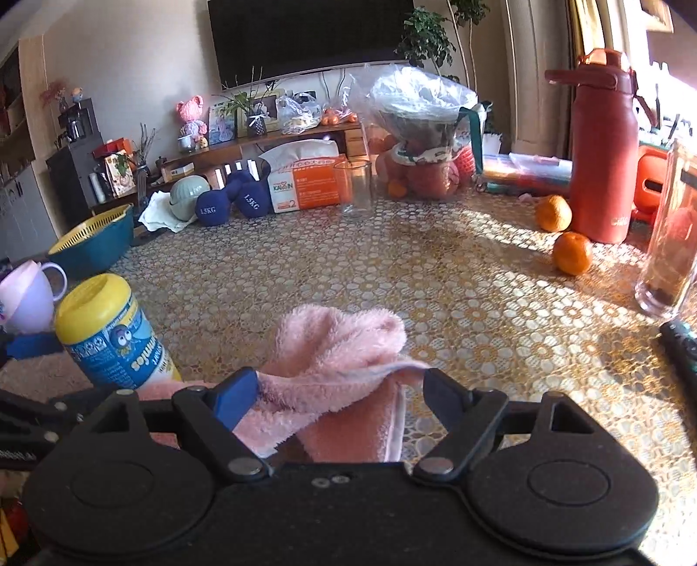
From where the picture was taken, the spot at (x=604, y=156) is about 11.1 in away.
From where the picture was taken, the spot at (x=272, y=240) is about 17.6 in away.
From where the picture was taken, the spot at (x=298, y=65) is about 60.2 in away.
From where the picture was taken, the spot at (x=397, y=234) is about 16.2 in away.
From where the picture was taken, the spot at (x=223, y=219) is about 20.9 in away.
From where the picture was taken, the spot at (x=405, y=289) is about 12.3 in away.
